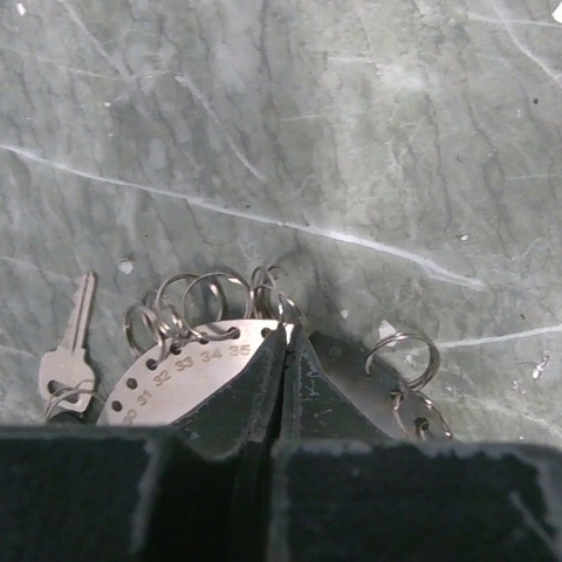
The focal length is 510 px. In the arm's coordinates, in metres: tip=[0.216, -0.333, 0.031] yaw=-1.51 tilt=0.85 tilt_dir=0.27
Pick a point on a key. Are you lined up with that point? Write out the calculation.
Key: at (64, 369)
Where the gripper would land if lowered vertically: (305, 333)
Offset right in the image ≈ -0.092 m
Offset up in the image ≈ -0.017 m
Image right, in the arm's axes = (cos(yaw), sin(yaw)) = (cos(-1.51), sin(-1.51)) = (0.061, -0.998)
Image up, in the arm's axes = (-sin(yaw), cos(yaw)) = (0.998, 0.061)
Move = offset right · image right + offset up · image up = -0.092 · (0.061, -0.998) + (-0.017) · (0.998, 0.061) = (-0.023, 0.091) m
Target = tip + move = (0.216, -0.333) + (-0.023, 0.091) = (0.193, -0.242) m
Distance to move = √((-0.023)² + 0.091²) = 0.094 m
Lined up (within 0.02 m)? 0.094 ≥ 0.02, so no
